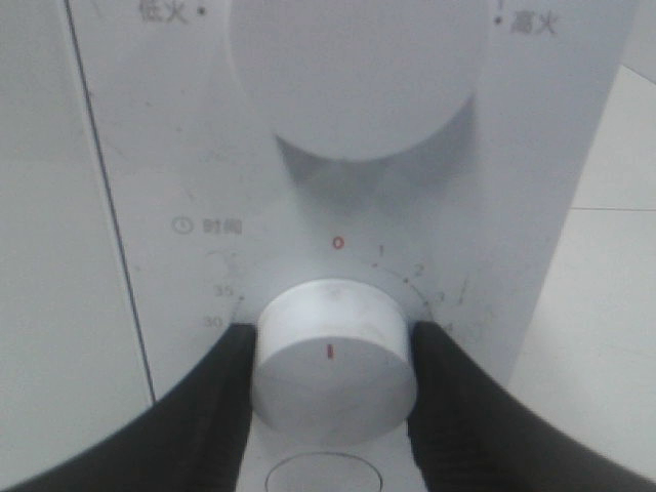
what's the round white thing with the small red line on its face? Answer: a timer knob
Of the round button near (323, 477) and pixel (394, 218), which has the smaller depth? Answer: pixel (394, 218)
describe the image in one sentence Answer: Two dark gripper fingers are around the lower white knob on a white appliance panel with Chinese labels, with another larger round knob above it.
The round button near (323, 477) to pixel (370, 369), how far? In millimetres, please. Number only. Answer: 68
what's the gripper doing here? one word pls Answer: Turning
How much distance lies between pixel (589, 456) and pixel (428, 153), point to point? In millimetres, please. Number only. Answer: 56
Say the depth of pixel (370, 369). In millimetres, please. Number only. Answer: 106
